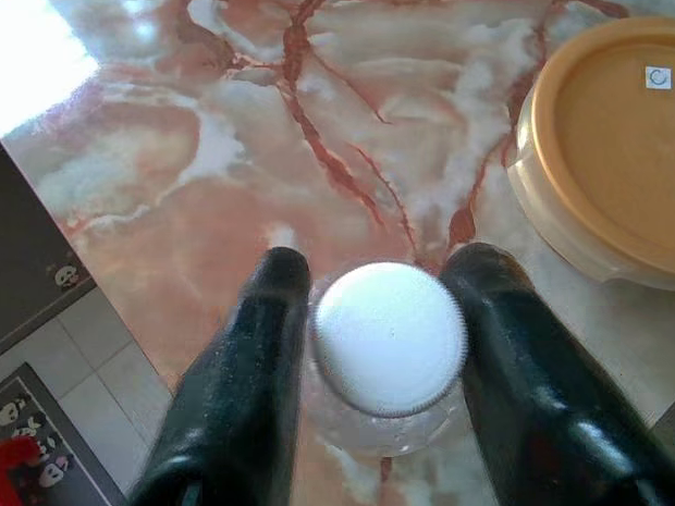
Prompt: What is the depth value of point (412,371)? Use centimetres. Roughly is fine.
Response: 8 cm

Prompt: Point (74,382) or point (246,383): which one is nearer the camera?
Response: Point (246,383)

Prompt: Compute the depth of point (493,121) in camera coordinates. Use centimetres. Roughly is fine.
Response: 25 cm

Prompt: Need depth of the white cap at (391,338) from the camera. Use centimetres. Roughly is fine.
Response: 8 cm

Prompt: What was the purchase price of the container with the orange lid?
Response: The purchase price cannot be determined from the photo.

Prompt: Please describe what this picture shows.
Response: Two black gripper fingers are positioned on either side of a clear, white-capped bottle on a reddish marble-patterned surface, with an orange-lidded container to the right and a tiled floor with panda-patterned mats at the left.

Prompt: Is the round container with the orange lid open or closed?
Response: Closed

